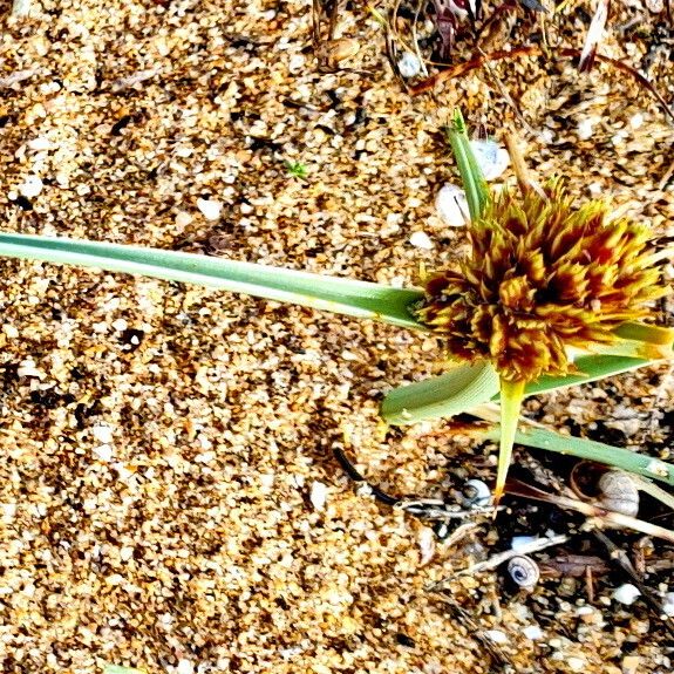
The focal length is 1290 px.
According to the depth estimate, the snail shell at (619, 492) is 23.5 centimeters from the camera.
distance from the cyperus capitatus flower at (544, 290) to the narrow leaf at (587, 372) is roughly 1.6 centimeters
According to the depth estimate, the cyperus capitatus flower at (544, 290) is 18.5 centimeters from the camera.
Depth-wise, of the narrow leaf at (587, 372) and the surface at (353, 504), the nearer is the narrow leaf at (587, 372).
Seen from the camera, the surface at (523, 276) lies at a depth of 18.4 centimeters.
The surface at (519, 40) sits 24.6 centimeters from the camera.
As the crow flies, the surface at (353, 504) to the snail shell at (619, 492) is 4.9 centimeters.
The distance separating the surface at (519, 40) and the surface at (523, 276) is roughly 7.9 centimeters.
